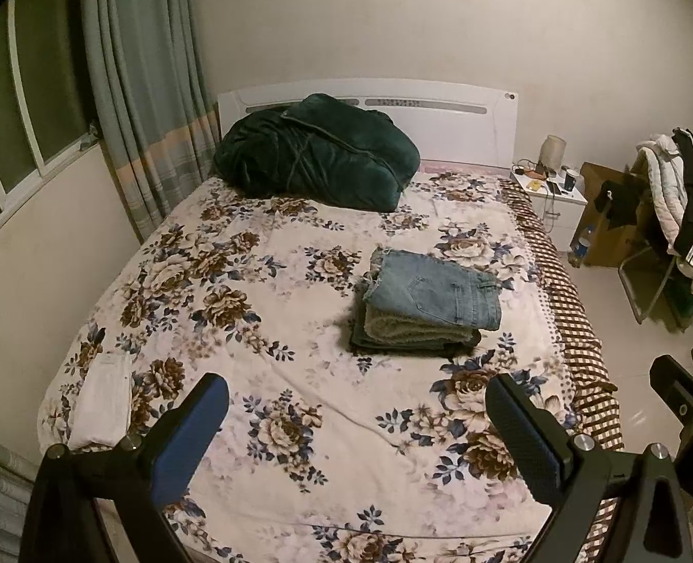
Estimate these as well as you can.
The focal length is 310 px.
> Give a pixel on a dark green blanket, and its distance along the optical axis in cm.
[314, 151], 116.8cm
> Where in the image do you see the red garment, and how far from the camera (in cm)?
no red garment in this image
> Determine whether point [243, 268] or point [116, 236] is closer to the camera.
point [243, 268]
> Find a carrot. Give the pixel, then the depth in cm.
not visible
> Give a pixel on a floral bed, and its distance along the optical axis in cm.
[250, 345], 74.7cm
